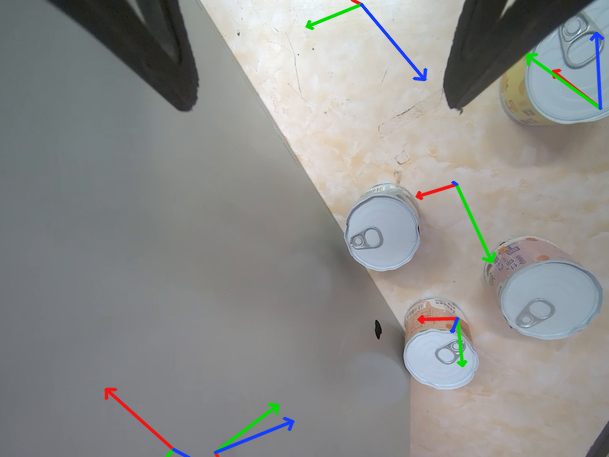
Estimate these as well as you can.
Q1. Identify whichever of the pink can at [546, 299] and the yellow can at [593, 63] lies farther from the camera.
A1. the pink can

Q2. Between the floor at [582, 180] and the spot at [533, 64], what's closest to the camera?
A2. the spot at [533, 64]

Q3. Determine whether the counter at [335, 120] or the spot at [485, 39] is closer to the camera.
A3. the spot at [485, 39]

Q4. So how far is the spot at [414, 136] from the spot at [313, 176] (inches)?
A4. 4.8 inches

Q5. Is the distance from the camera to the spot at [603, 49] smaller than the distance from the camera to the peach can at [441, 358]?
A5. yep

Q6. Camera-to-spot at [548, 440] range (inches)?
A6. 12.1 inches

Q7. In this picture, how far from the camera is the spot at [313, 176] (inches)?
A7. 12.9 inches

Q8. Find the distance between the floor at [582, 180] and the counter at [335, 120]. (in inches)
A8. 9.7 inches

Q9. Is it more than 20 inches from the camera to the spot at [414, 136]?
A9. nope

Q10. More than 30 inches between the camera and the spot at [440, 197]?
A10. nope

